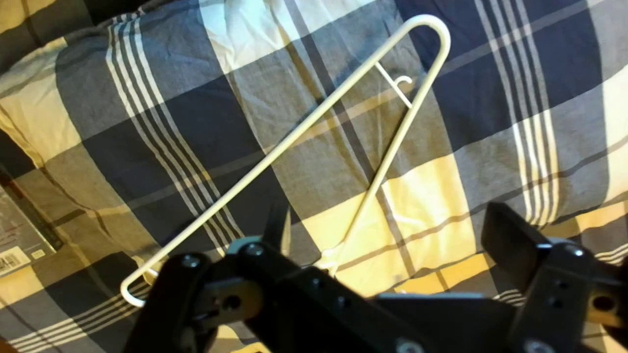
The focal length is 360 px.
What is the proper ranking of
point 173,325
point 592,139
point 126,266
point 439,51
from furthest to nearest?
point 126,266 → point 592,139 → point 439,51 → point 173,325

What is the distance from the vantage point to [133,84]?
31.9cm

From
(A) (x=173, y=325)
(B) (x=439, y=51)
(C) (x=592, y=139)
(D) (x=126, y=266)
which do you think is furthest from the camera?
(D) (x=126, y=266)

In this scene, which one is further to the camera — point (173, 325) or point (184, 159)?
point (184, 159)

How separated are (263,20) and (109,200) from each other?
0.768 ft

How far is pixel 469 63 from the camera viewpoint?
30.6 cm

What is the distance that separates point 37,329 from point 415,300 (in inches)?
27.51

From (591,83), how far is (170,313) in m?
0.396

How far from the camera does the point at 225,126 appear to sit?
318mm

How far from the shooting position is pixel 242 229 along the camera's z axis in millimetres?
358

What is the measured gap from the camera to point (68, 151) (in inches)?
13.66

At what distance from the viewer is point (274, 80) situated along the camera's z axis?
0.308 m

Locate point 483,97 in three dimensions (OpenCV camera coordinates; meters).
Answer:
(0.146, -0.071, 0.315)

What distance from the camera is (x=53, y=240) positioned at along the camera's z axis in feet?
1.722

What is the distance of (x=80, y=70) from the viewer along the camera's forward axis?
0.329 meters

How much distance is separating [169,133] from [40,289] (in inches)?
16.57

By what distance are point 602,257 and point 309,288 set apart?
0.699 meters

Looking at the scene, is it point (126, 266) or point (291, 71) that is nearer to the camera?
point (291, 71)

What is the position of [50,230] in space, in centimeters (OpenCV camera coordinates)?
(-38.6, 7.7, 52.4)

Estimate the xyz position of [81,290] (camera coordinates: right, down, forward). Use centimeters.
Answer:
(-36.2, 17.5, 55.6)

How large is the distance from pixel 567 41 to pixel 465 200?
0.537 ft

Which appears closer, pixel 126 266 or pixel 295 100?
pixel 295 100

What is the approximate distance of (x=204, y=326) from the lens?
4.29 inches
